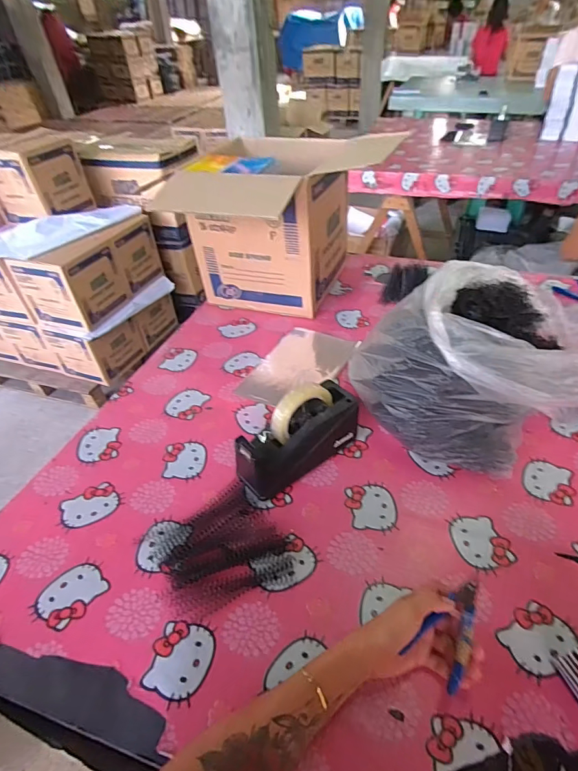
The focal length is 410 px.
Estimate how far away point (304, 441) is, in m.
0.592
